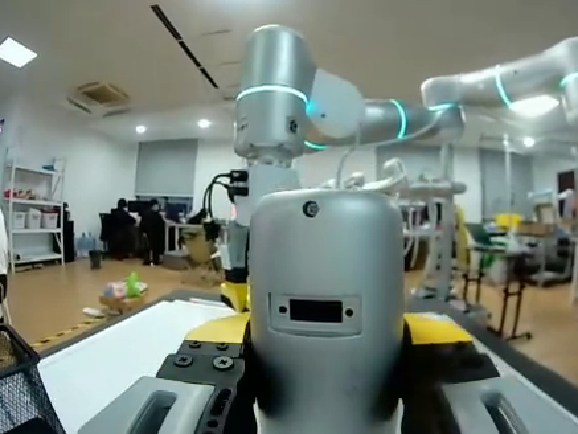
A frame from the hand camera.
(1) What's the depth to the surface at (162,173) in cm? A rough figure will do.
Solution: 542
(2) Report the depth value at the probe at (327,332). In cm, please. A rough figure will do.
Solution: 7
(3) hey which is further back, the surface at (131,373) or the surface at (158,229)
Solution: surface at (158,229)
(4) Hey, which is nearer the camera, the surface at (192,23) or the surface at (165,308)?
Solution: surface at (165,308)
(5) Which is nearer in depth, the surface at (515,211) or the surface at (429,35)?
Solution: surface at (429,35)
